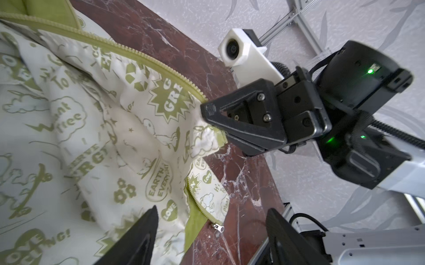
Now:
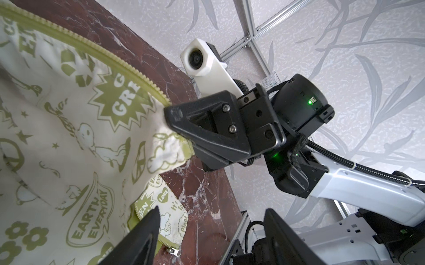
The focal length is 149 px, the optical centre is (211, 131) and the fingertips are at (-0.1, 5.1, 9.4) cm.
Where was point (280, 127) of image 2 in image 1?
[323, 112]
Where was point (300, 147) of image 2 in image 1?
[362, 128]
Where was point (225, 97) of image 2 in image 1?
[260, 86]
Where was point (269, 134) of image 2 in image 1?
[307, 122]
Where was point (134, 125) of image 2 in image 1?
[181, 117]
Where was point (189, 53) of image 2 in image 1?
[226, 45]
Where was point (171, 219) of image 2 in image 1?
[214, 199]
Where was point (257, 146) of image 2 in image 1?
[294, 134]
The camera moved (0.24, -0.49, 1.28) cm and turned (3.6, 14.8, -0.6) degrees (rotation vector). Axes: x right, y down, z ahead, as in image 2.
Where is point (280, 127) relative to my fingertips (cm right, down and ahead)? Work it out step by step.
Match in image 1: (323, 112)
Lens distortion: small
Without the rotation = (323, 112) rotated by (-3.6, -14.8, 0.6) degrees = (271, 124)
Shift in x = 271 - 280 = -9 px, too small to triangulate
Depth ≈ 14.2 cm
Right of the camera = (x - centre x) × depth / focal length = (280 - 211) × 14.2 / 149 = 6.6 cm
Down from the camera = (y - centre y) × depth / focal length = (127 - 131) × 14.2 / 149 = -0.4 cm
From the fingertips = (right, down, depth) - fingertips = (6.6, -0.4, 14.2) - (-0.1, 5.1, 9.4) = (6.7, -5.5, 4.8) cm
Between the fingers? no
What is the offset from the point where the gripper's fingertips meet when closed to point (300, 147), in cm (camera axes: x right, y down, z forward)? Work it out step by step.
Match in image 1: (362, 128)
Lens distortion: small
Without the rotation = (362, 128) rotated by (-3.6, -14.8, 0.6) degrees = (299, 138)
Shift in y = 138 - 147 = -9 px, too small to triangulate
Depth ≈ 21.0 cm
Right of the camera ≈ 12.5 cm
Down from the camera ≈ 2.1 cm
From the fingertips = (right, down, depth) - fingertips = (12.5, 2.1, 21.0) - (-0.1, 5.1, 9.4) = (12.6, -3.0, 11.6) cm
Between the fingers? no
